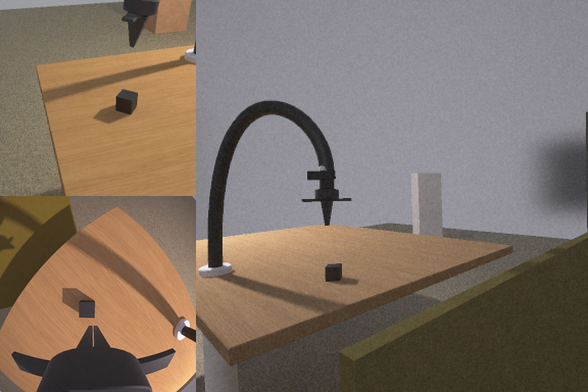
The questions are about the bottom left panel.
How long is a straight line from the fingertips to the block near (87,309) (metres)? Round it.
Estimated at 0.11 metres.

